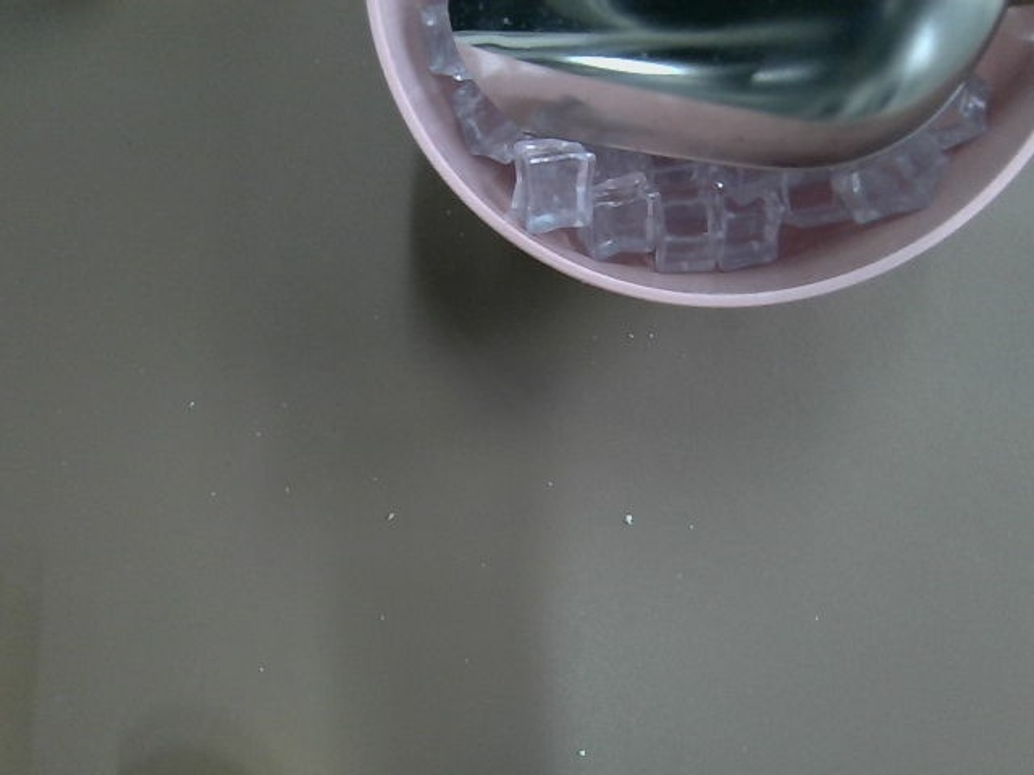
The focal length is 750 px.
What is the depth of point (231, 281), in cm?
31.6
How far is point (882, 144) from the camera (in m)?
0.212
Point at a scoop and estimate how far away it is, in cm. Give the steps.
Position in the image: (731, 81)
Endpoints: (479, 83), (958, 83)
Span in pixels = 958 - 479 = 479 px
Real span ≈ 13.4 cm
Distance = focal length × real span / span in pixels = 750 × 13.4 / 479 = 21.0 cm
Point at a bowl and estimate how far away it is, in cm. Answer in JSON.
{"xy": [831, 259], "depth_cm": 22.4}
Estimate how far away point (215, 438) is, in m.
0.319
